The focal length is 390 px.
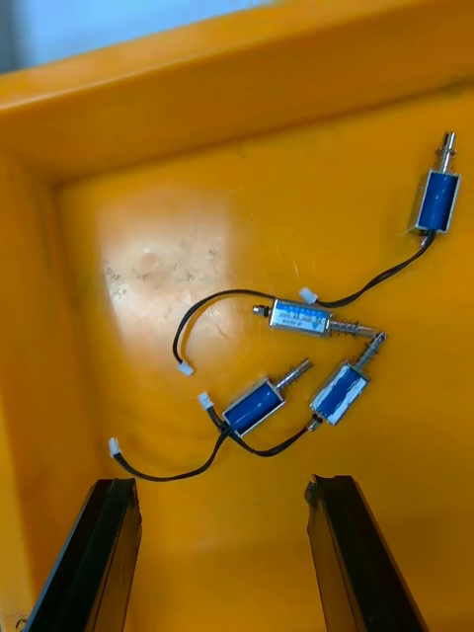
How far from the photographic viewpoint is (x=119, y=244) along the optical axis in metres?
0.217

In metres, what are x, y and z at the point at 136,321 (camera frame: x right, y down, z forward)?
(-0.050, 0.008, 0.215)

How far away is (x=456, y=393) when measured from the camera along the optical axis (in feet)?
0.645

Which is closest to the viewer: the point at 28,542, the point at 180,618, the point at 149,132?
the point at 28,542

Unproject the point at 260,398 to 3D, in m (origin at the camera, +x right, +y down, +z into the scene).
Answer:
(0.016, 0.046, 0.194)

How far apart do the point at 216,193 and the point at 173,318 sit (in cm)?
7.3

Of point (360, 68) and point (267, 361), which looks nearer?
point (360, 68)

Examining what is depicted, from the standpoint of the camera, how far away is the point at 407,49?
0.165 m

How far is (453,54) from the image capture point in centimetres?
17.5

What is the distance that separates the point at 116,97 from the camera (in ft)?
0.520

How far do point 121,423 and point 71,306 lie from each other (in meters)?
0.071

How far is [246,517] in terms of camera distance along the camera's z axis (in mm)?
207

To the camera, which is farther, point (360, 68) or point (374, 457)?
point (374, 457)

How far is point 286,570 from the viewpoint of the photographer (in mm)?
204

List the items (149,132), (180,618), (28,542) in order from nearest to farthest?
1. (28,542)
2. (149,132)
3. (180,618)

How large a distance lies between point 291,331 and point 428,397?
77 mm

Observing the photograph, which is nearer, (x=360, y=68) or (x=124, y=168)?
(x=360, y=68)

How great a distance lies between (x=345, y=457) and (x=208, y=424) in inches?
2.90

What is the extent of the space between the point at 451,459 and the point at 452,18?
19.9 centimetres

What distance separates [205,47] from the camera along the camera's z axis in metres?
0.146

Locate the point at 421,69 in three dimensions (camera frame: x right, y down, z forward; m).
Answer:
(0.091, -0.112, 0.181)

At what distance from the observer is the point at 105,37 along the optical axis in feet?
0.731

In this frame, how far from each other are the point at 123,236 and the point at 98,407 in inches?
3.80
